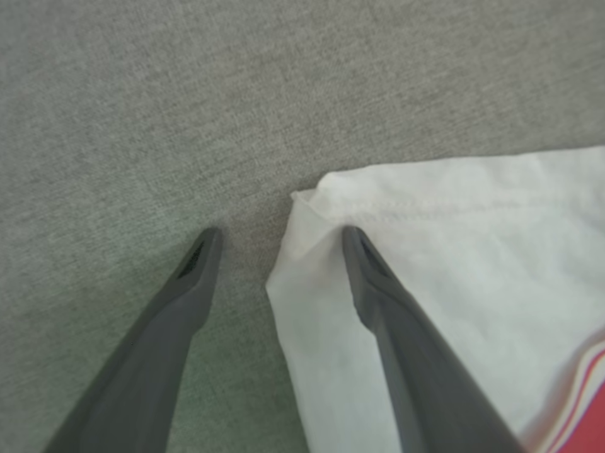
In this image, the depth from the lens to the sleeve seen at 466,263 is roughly one hundred one millimetres.
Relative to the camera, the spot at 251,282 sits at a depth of ninety-two millimetres.
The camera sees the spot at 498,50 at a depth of ninety-seven millimetres.
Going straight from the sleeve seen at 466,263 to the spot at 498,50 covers sixty-seven millimetres.
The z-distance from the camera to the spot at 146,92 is eighty-two millimetres.
